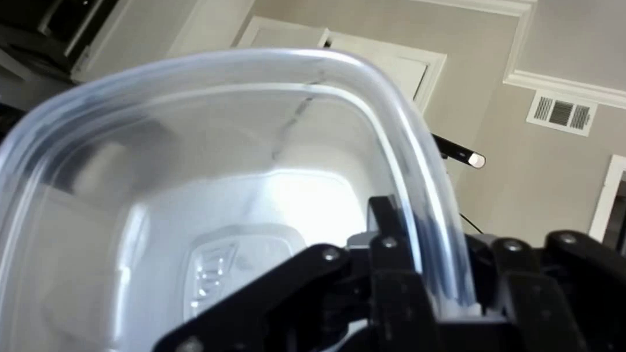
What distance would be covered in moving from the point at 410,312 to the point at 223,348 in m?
0.039

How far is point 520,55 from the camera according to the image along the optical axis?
129.8cm

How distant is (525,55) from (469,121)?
253 millimetres

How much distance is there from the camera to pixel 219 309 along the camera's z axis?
0.319 ft

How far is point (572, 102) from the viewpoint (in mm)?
1242

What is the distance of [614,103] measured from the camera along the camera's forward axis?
3.974 feet

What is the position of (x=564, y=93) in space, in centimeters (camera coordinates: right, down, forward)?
(74.3, -24.4, 125.4)

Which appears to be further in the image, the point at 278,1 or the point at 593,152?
the point at 278,1

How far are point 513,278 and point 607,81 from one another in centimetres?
137.4

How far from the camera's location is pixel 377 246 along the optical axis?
0.405 feet

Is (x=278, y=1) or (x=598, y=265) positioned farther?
(x=278, y=1)

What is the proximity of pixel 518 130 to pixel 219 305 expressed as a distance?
4.381ft

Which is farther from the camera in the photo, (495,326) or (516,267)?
(516,267)

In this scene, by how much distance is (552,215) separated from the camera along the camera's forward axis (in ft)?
3.837

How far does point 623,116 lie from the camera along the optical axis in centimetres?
119.5

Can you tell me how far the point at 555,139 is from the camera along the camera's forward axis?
1.227 metres

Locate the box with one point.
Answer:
[248,147]

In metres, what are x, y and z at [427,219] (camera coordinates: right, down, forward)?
(0.037, 0.014, 0.137)
